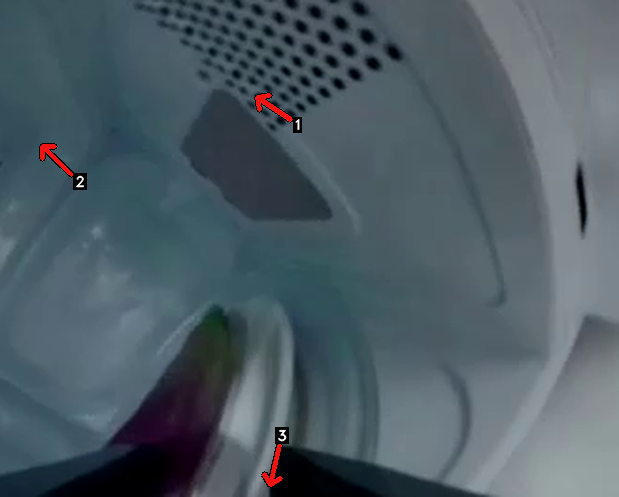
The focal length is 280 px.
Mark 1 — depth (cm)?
9.3cm.
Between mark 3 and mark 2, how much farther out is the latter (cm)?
5.5cm.
